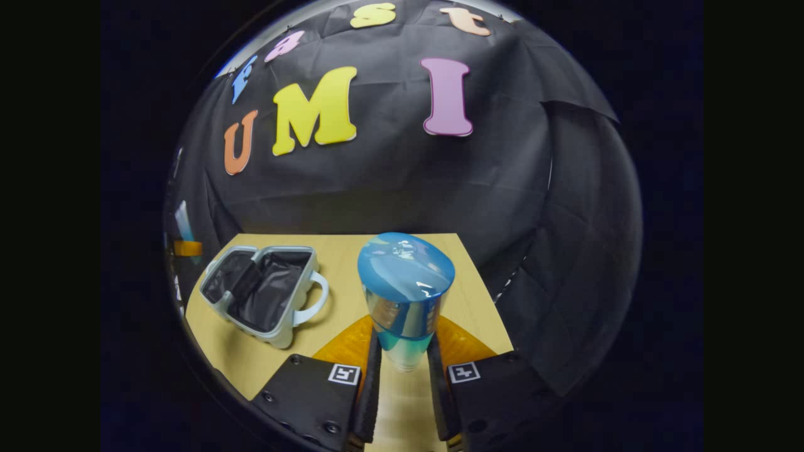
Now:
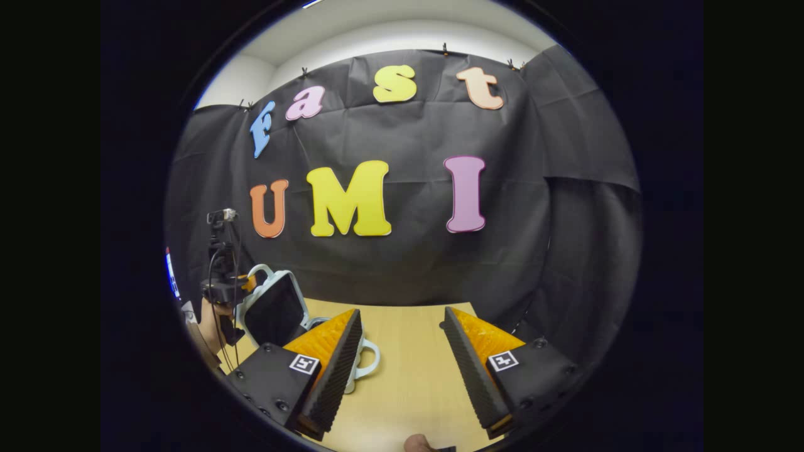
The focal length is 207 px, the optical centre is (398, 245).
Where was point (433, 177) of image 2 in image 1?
[408, 77]
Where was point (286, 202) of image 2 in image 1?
[253, 130]
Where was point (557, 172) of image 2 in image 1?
[555, 97]
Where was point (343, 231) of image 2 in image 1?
[304, 142]
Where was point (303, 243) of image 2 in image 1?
[265, 169]
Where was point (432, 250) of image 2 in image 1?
[406, 155]
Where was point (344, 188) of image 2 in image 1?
[308, 98]
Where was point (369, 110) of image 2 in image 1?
[344, 34]
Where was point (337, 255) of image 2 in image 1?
[297, 173]
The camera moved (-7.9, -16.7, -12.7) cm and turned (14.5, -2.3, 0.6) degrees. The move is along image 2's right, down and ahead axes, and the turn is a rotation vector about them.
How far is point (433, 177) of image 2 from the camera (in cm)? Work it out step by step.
Same point in image 1: (408, 77)
Lens distortion: too large to triangulate
Depth ≈ 70.6 cm
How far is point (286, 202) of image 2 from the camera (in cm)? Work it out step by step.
Same point in image 1: (253, 130)
Lens distortion: too large to triangulate
Depth ≈ 82.1 cm
